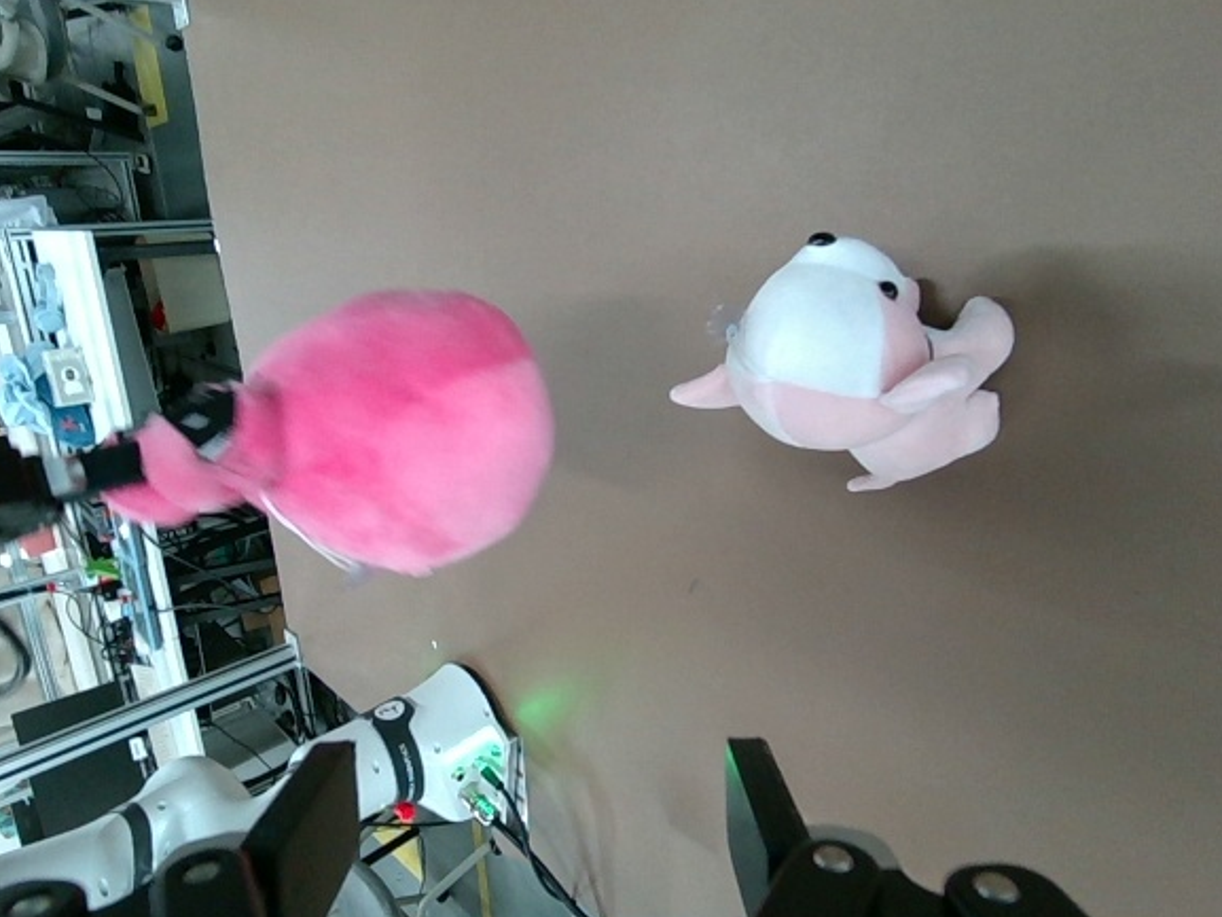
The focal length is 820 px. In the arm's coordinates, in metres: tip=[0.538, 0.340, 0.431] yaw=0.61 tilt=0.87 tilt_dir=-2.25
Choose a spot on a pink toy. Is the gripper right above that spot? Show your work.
Pink toy: at (835, 369)
Going straight down, the gripper lands at: (1169, 401)
Error right in the picture: about -0.108 m
Error up in the picture: about 0.024 m
Picture right, in the arm's axes = (cos(yaw), sin(yaw)) = (cos(0.61), sin(0.61)) = (0.820, 0.573)
Picture up, in the arm's axes = (-sin(yaw), cos(yaw)) = (-0.573, 0.820)
Move = error right * picture right + error up * picture up = -0.108 * (0.820, 0.573) + 0.024 * (-0.573, 0.820) = (-0.102, -0.042) m
Target = tip + move = (0.538, 0.340) + (-0.102, -0.042) = (0.436, 0.298) m
Distance to move = sqrt((-0.102)^2 + (-0.042)^2) = 0.110 m
Lined up (within 0.02 m)? 0.110 >= 0.02, so no
